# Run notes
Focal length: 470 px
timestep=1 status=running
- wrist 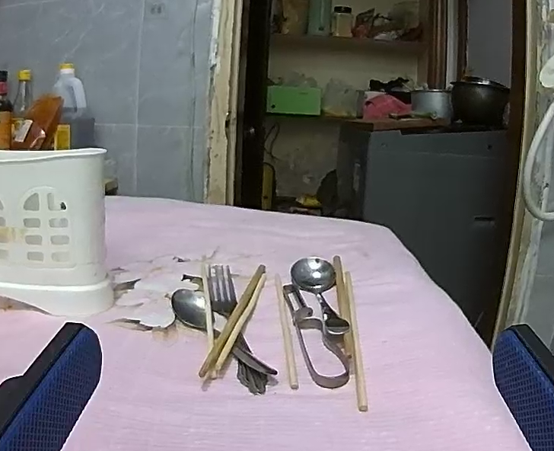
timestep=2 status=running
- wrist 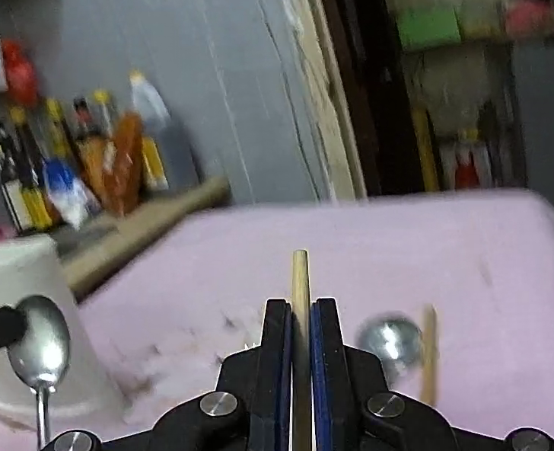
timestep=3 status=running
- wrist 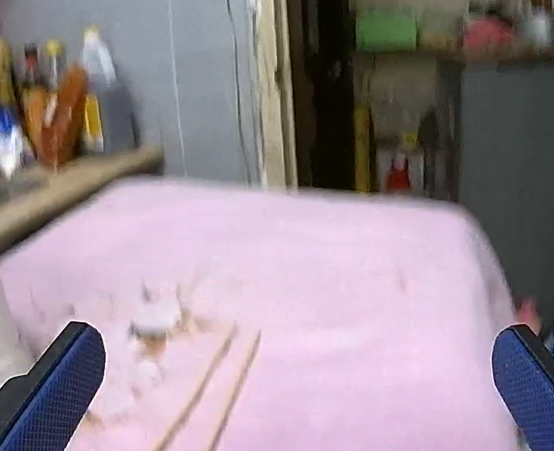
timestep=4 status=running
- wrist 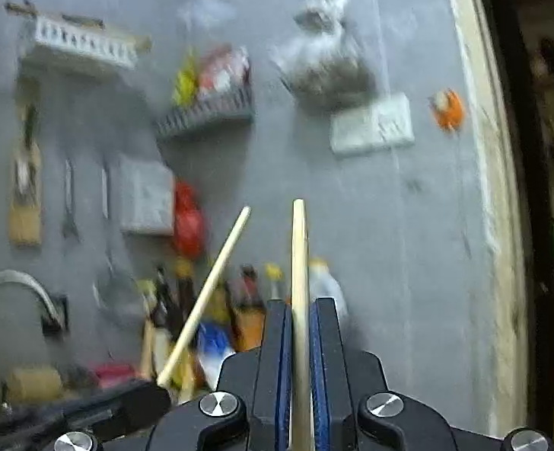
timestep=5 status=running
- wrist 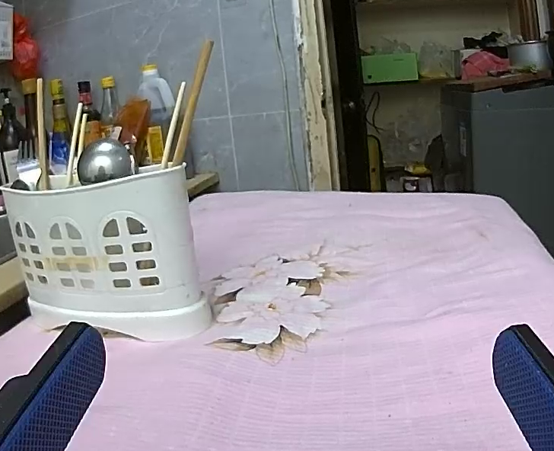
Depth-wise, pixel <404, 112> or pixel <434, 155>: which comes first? pixel <434, 155>
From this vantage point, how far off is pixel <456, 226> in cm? 51.3
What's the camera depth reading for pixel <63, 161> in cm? 92.6
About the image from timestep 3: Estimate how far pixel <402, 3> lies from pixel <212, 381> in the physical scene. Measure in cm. 197.5
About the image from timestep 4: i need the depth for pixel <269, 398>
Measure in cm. 8.6
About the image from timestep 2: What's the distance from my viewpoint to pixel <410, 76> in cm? 190.0
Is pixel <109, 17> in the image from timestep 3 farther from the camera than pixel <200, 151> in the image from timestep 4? nope
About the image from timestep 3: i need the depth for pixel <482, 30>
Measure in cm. 154.1
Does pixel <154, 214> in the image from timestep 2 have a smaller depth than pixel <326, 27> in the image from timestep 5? yep
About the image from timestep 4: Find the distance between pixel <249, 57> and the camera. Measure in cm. 109.5
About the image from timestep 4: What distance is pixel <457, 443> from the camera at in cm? 7.6
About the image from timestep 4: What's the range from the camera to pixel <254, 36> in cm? 108.7
